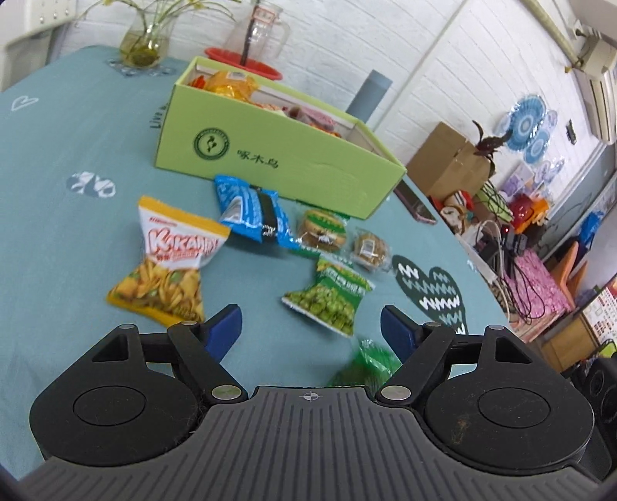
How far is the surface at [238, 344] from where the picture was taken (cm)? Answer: It's 17.9 centimeters away.
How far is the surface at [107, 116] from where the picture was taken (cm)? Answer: It's 26.7 centimeters away.
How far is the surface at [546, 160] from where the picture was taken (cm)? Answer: It's 121.6 centimeters away.
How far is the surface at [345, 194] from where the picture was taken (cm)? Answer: It's 35.0 centimeters away.
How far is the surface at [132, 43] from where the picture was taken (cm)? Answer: It's 38.0 centimeters away.
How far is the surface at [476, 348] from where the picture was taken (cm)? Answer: It's 8.1 centimeters away.
